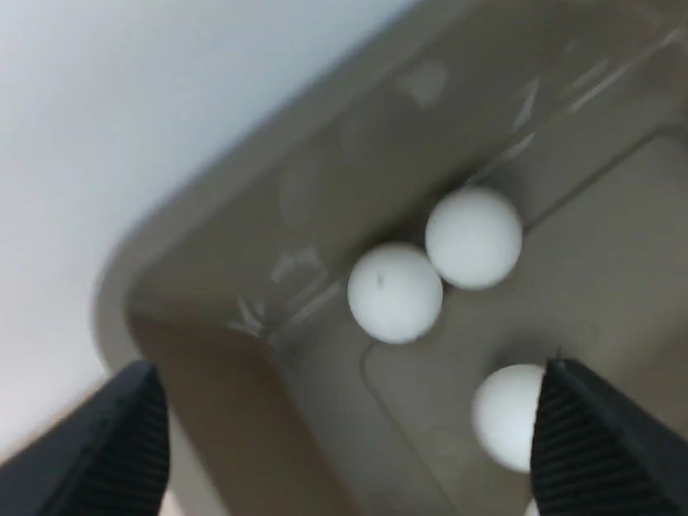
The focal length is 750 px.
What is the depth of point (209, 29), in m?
0.236
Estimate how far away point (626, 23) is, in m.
0.333
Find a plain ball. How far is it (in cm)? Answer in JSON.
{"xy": [394, 281], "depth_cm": 30.7}
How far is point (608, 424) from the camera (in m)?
0.093
